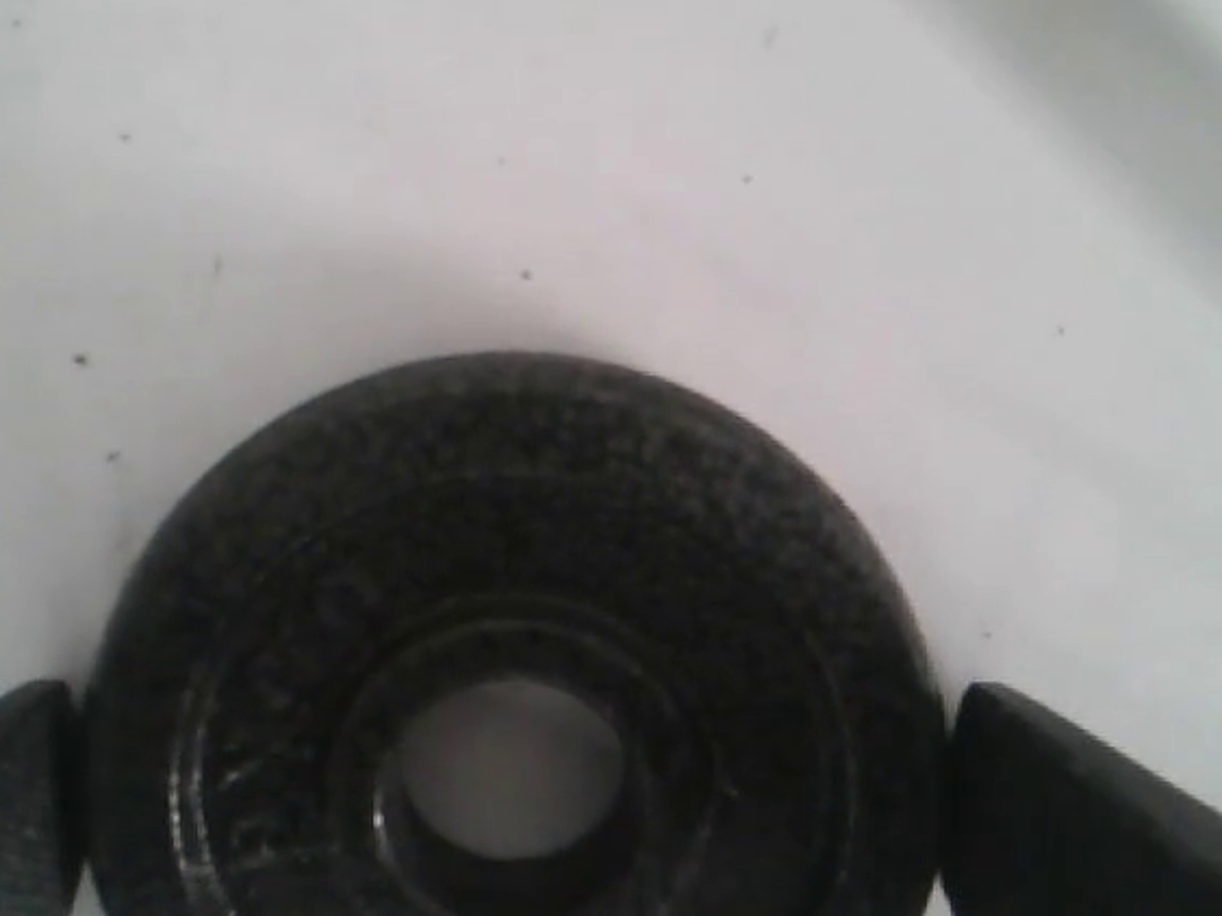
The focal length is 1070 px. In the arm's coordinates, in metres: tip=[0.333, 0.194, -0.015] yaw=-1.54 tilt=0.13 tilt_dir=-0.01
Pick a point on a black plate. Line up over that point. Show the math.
Black plate: pixel (508, 545)
Spot straight below the gripper: (520, 760)
Offset right in the picture ≈ -0.002 m
Offset up in the picture ≈ 0.028 m
Picture right, in the arm's axes = (cos(yaw), sin(yaw)) = (cos(-1.54), sin(-1.54)) = (0.031, -1.000)
Picture up, in the arm's axes = (-sin(yaw), cos(yaw)) = (1.000, 0.031)
Move = offset right · picture right + offset up · picture up = -0.002 · (0.031, -1.000) + 0.028 · (1.000, 0.031) = (0.028, 0.003) m
Goal = tip + move = (0.333, 0.194) + (0.028, 0.003) = (0.361, 0.197) m
Distance to move = √(0.028² + 0.003²) = 0.028 m
Lined up before the move (within 0.02 m)? 0.028 ≥ 0.02, so no
